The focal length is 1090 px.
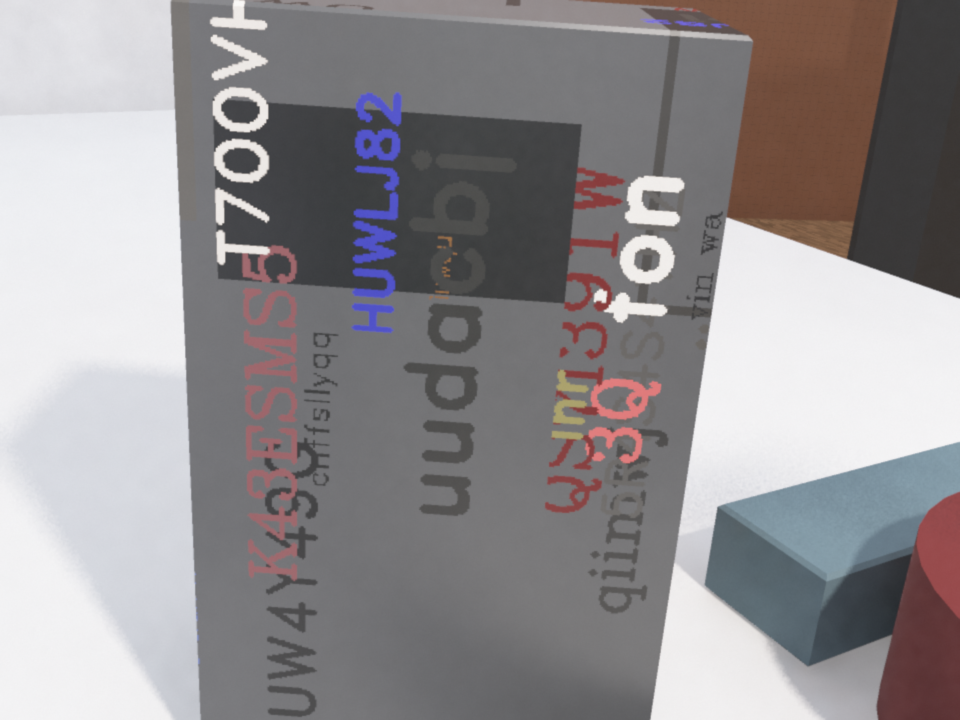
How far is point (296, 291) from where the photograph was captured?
7.92 inches

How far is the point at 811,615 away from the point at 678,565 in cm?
5.5

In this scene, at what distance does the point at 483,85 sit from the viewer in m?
0.186

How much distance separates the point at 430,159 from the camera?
191 mm

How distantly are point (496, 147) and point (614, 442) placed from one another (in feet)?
0.201

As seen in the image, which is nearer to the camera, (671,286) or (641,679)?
(671,286)

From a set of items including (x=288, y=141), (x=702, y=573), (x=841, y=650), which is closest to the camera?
(x=288, y=141)

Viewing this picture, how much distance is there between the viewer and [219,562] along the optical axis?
22.4cm

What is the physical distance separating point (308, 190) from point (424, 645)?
9.9cm

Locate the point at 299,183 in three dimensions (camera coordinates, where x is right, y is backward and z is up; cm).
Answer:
(-3.2, -19.3, 3.1)

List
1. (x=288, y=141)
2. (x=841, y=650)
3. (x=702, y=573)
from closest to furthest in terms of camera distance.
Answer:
(x=288, y=141) → (x=841, y=650) → (x=702, y=573)

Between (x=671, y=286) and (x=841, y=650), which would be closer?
(x=671, y=286)

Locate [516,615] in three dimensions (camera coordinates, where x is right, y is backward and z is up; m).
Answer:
(0.008, -0.226, -0.053)

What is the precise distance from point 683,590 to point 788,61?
11.419ft

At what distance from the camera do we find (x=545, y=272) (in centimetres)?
19.8

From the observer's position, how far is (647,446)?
0.210m

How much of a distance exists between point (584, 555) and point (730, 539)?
0.102 meters

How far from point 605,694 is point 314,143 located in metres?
0.130

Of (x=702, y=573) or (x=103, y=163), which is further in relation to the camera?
(x=103, y=163)

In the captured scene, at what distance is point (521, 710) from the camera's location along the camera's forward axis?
0.770ft

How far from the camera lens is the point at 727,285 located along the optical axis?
60.3 centimetres

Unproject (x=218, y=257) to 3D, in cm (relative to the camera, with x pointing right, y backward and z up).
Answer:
(-4.8, -19.9, 1.9)

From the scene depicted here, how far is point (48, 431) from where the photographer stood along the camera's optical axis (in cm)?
38.9
